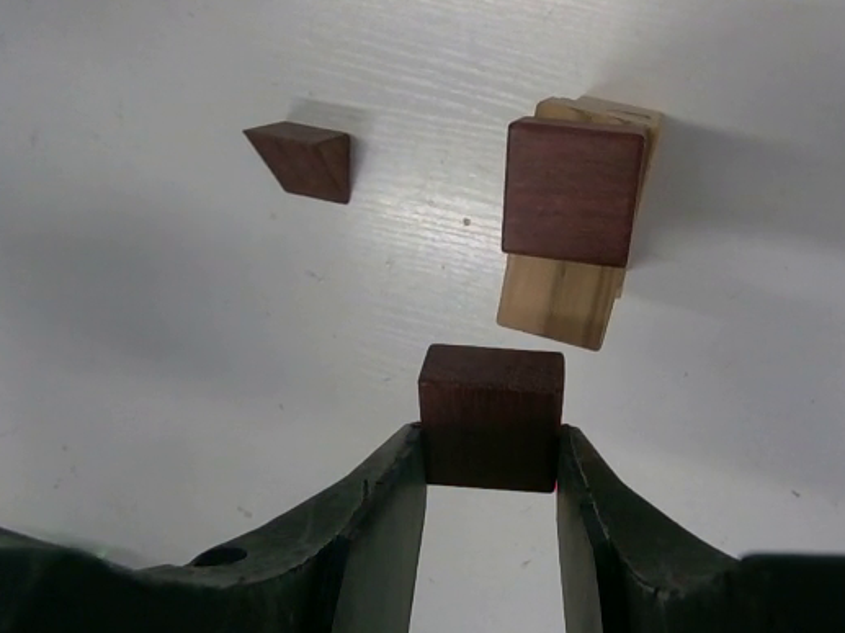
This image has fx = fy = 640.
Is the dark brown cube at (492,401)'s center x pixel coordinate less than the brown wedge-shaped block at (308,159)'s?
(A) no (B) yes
(A)
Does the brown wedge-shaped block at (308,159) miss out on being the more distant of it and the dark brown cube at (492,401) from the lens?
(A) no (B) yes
(A)
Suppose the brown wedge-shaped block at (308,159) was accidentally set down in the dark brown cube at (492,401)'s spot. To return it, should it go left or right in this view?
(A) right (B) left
(B)
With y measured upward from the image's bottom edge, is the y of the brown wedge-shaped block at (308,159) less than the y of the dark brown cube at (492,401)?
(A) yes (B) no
(B)
